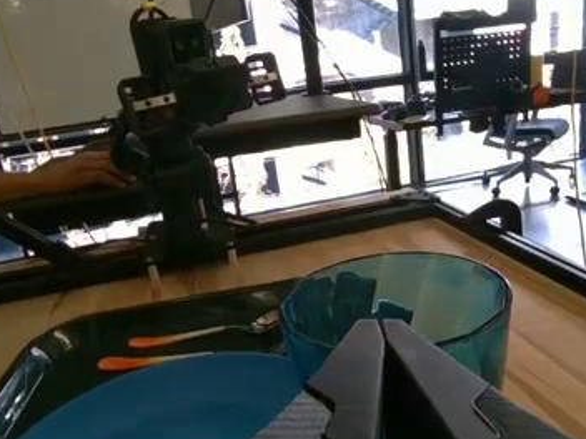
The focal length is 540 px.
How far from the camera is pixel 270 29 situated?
9.761 feet

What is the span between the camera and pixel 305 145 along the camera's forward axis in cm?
113.2

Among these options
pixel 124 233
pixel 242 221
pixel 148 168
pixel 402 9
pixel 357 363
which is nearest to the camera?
pixel 357 363

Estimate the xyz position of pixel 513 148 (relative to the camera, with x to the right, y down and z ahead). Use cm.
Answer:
(150.2, -48.0, 359.4)

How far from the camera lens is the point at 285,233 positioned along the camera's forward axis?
2.620ft

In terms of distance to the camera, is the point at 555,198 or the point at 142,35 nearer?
the point at 142,35

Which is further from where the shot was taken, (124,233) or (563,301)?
(124,233)

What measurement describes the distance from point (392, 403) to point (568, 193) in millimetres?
4127

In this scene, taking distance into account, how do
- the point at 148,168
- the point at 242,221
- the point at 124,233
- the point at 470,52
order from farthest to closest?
1. the point at 470,52
2. the point at 124,233
3. the point at 242,221
4. the point at 148,168

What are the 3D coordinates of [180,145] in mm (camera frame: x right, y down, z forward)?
(-140, -92, 696)

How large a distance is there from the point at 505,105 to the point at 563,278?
2.280 m

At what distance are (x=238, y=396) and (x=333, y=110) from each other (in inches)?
34.42

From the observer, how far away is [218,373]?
355mm

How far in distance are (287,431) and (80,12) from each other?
3.013 m

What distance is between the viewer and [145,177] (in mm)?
705

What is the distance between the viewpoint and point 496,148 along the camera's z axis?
3.751 m

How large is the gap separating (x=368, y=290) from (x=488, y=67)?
263.0 cm

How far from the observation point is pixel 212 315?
1.789 ft

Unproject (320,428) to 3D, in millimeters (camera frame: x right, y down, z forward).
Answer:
(3, 24, 61)

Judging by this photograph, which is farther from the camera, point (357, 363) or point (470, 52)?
point (470, 52)

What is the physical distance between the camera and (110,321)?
1.804 feet

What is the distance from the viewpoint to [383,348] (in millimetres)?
87

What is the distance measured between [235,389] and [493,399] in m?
0.304
